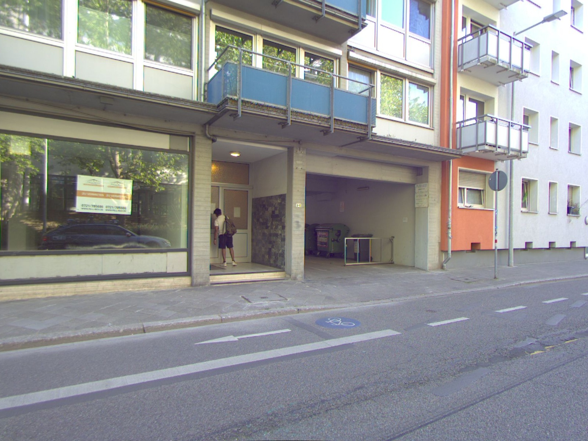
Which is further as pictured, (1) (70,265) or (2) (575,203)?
(2) (575,203)

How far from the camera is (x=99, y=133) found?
7251 mm

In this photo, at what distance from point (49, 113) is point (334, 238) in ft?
35.9

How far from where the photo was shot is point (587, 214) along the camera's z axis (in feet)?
62.1

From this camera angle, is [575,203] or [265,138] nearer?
[265,138]

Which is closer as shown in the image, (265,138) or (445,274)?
(265,138)

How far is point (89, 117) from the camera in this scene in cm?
718

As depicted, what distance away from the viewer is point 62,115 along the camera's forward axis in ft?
22.7

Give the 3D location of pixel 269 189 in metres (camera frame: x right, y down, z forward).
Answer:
(-0.71, -0.85, 10.39)

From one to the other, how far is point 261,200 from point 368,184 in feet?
18.0

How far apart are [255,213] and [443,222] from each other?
250 inches

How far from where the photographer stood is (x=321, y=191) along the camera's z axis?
17.0m

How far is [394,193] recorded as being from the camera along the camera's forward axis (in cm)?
1356

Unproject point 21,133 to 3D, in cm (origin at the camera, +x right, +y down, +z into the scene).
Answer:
(-510, -155, 673)

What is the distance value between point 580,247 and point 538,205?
188 inches

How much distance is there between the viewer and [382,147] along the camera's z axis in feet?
34.8

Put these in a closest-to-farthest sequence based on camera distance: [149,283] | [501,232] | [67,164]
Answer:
[149,283]
[67,164]
[501,232]

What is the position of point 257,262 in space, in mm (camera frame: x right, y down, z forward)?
(-1107, 1208, 10923)

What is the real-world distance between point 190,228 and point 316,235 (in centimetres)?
847

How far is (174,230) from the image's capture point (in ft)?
29.6

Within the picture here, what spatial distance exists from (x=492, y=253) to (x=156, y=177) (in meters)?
12.7

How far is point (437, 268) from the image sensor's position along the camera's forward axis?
12.0 metres

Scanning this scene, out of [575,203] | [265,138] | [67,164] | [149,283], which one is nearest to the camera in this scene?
[149,283]
